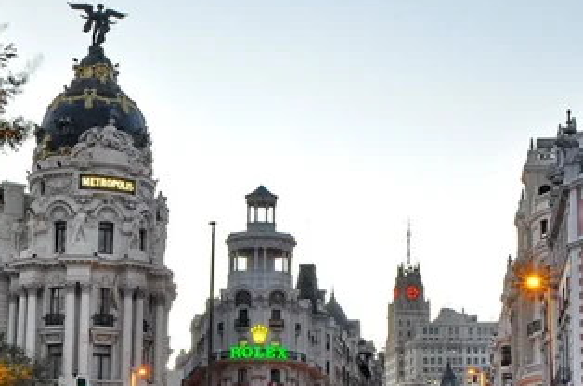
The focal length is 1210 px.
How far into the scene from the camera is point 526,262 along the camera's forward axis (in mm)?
74021

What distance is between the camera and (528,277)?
139ft

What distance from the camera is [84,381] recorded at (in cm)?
5103

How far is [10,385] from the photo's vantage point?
7243 centimetres

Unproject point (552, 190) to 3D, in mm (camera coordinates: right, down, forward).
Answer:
(16255, -189, 74980)

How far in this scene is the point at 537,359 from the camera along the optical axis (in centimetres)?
7791

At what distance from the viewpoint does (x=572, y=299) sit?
56032 millimetres

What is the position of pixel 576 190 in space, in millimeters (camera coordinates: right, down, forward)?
(13524, -145, 57041)

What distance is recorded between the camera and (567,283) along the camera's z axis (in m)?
61.6

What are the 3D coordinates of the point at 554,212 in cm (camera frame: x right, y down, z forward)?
(1526, 112, 6982)

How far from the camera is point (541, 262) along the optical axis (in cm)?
7576

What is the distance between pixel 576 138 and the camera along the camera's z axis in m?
71.3
